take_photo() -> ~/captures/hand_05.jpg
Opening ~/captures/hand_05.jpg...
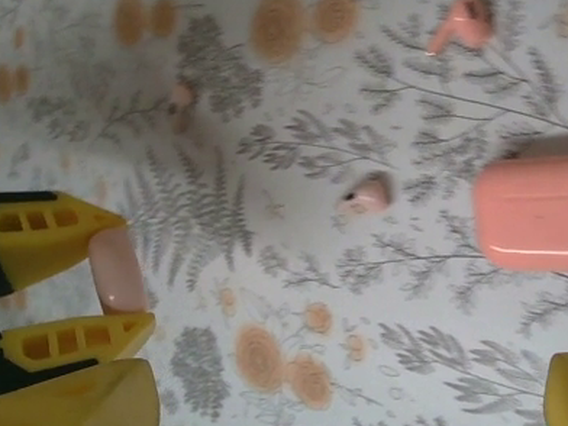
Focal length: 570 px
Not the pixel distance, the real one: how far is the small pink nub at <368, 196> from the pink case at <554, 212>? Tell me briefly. It comes to 9.2 centimeters.
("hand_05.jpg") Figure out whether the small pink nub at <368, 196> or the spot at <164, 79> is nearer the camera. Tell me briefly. That would be the small pink nub at <368, 196>.
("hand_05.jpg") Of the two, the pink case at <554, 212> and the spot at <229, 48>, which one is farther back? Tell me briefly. The spot at <229, 48>, it's more distant.
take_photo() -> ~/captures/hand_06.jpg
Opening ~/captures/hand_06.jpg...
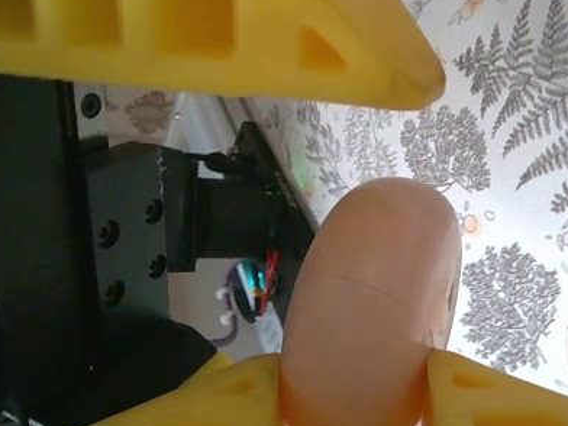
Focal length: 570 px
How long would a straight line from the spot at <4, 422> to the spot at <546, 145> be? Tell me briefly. It's about 22.5 centimeters.
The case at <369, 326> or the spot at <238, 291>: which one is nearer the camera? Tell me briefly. The nearer one is the case at <369, 326>.
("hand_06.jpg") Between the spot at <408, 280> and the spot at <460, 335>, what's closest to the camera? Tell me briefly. The spot at <408, 280> is closer to the camera.
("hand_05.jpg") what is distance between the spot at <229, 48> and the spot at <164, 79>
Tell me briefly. My estimate is 6.6 centimeters.
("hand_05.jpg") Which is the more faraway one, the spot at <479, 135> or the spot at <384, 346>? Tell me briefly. I'd go with the spot at <384, 346>.
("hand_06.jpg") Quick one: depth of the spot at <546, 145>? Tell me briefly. The depth is 24.5 centimeters.
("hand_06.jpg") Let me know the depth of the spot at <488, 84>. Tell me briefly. The spot at <488, 84> sits about 27.5 centimeters away.
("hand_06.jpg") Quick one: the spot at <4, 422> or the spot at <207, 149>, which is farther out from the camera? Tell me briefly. the spot at <207, 149>
